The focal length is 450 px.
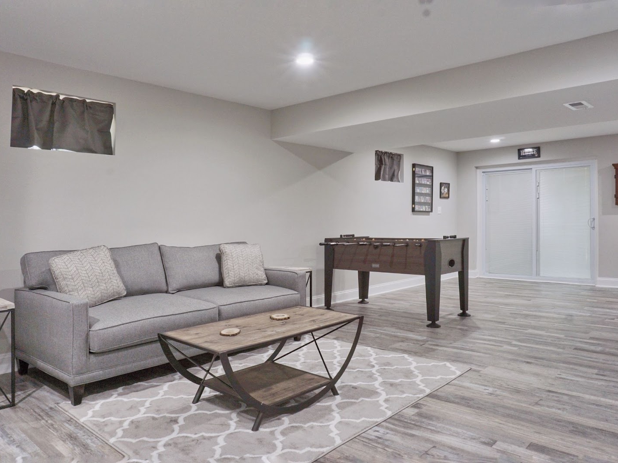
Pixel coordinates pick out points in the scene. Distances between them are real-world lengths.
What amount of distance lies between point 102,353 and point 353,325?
2721 mm

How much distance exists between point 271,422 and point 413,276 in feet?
18.4

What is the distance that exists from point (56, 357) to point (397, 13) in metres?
2.95

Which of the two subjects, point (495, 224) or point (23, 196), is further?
point (495, 224)

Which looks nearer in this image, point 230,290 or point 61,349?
point 61,349

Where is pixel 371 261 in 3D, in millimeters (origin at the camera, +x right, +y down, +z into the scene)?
(710, 344, 5121)

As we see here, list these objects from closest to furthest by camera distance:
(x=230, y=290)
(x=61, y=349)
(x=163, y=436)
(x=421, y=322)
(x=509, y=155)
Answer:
(x=163, y=436) < (x=61, y=349) < (x=230, y=290) < (x=421, y=322) < (x=509, y=155)

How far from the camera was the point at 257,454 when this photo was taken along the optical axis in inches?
80.6

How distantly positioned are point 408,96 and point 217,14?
200 centimetres

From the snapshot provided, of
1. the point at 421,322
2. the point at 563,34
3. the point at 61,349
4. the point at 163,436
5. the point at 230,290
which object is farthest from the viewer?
the point at 421,322

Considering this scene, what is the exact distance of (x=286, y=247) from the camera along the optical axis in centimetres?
543

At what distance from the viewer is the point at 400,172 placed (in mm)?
7293

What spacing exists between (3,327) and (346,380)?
2.51m

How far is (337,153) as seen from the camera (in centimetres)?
613

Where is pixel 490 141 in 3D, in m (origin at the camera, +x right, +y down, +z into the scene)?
(3.09, -1.53, 7.73)

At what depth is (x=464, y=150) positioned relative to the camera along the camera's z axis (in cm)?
875

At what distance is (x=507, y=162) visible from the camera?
8.32 metres

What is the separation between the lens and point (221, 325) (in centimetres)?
267

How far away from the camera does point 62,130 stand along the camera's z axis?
358 cm

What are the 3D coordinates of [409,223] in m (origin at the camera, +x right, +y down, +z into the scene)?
(1.67, -0.13, 7.51)

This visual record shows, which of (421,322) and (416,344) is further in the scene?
(421,322)

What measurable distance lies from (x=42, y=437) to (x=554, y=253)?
8.03m

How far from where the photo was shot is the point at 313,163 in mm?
5806
